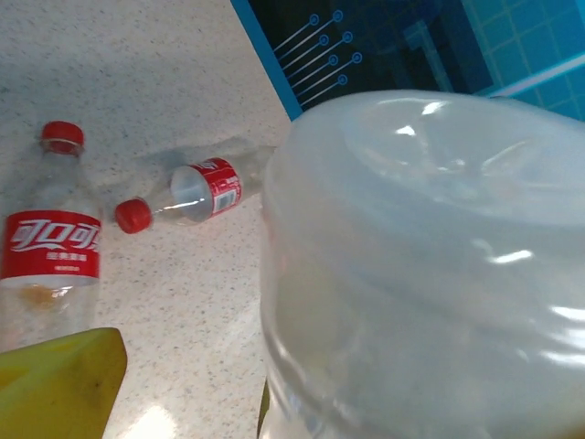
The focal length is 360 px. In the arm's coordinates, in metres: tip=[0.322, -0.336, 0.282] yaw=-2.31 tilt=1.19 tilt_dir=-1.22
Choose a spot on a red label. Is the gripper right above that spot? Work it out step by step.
Red label: at (46, 241)
Where the gripper would land: (12, 384)
Gap right in the picture ~ -0.022 m (measured parallel to the ground, though from here the point appears right of the landing spot)
Gap up in the picture ~ 0.084 m
Picture right, in the arm's axes = (cos(yaw), sin(yaw)) = (cos(-2.31), sin(-2.31)) = (-0.674, -0.739)
Picture up, in the arm's axes = (-sin(yaw), cos(yaw)) = (0.739, -0.674)
Move = gap right * picture right + gap up * picture up = -0.022 * (-0.674, -0.739) + 0.084 * (0.739, -0.674) = (0.077, -0.040) m
Target = tip + move = (0.322, -0.336) + (0.077, -0.040) = (0.399, -0.376) m
Distance to move = sqrt(0.077**2 + (-0.040)**2) = 0.087 m
Lined up (within 0.02 m)? 0.087 >= 0.02, so no
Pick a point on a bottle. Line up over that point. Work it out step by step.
Bottle: at (204, 189)
Where the gripper would land: (12, 384)
Gap right in the picture ~ 0.090 m
Gap up in the picture ~ 0.181 m
Picture right, in the arm's axes = (cos(yaw), sin(yaw)) = (cos(-2.31), sin(-2.31)) = (-0.674, -0.739)
Picture up, in the arm's axes = (-sin(yaw), cos(yaw)) = (0.739, -0.674)
Move = gap right * picture right + gap up * picture up = 0.090 * (-0.674, -0.739) + 0.181 * (0.739, -0.674) = (0.073, -0.189) m
Target = tip + move = (0.322, -0.336) + (0.073, -0.189) = (0.395, -0.525) m
Distance to move = sqrt(0.073**2 + (-0.189)**2) = 0.203 m
Lined up before moving (within 0.02 m)? 0.203 >= 0.02, so no
